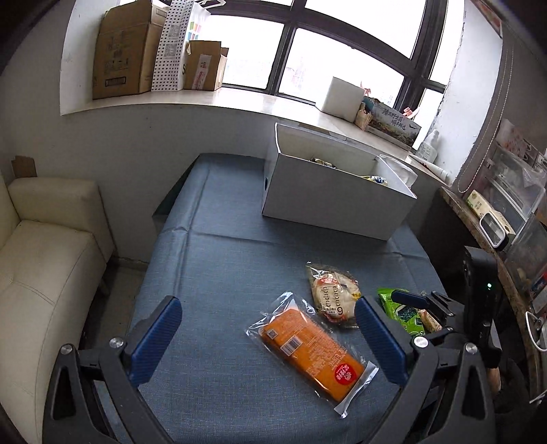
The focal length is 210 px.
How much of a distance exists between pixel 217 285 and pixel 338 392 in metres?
0.195

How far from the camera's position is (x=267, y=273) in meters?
0.286

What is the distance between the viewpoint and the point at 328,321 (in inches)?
9.82

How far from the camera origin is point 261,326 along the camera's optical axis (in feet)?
0.752

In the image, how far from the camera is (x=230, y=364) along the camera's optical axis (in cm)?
18.8

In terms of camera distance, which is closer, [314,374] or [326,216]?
[314,374]

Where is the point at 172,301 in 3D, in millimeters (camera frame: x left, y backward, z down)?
(51, -98, 34)

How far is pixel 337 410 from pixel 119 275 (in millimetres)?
992

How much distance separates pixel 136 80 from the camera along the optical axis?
453 millimetres

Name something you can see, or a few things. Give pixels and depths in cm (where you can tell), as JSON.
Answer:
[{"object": "orange packet", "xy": [312, 351], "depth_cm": 20.4}, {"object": "white box", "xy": [335, 201], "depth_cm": 34.8}, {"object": "green seaweed bag", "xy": [401, 312], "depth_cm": 26.3}, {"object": "cream sofa", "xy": [41, 273]}, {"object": "blue tablecloth", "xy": [218, 273], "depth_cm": 26.7}, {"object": "round bun pack", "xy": [333, 295], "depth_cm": 26.0}]

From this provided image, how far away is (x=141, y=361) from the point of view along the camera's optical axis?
0.197 feet

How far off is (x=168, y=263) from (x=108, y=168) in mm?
515

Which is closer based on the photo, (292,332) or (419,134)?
(292,332)

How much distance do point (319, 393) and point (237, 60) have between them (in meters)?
1.184

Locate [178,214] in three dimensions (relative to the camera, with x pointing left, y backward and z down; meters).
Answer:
(0.152, -0.327, -0.038)

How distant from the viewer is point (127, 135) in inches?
17.30

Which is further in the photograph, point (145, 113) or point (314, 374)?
point (145, 113)

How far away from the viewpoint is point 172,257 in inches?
10.43
